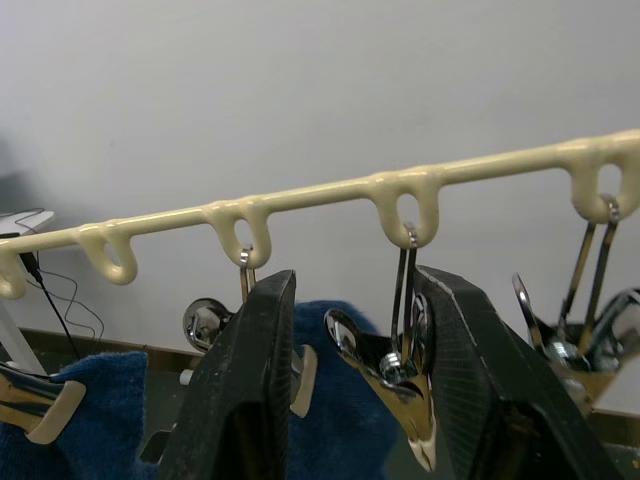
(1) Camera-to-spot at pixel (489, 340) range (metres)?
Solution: 0.067 meters
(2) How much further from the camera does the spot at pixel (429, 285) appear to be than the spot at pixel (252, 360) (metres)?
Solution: 0.026 meters
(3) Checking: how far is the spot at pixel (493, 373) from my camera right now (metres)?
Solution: 0.062 meters
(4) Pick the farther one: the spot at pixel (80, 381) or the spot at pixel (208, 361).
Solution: the spot at pixel (80, 381)
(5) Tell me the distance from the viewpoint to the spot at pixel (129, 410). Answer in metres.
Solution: 0.182 meters
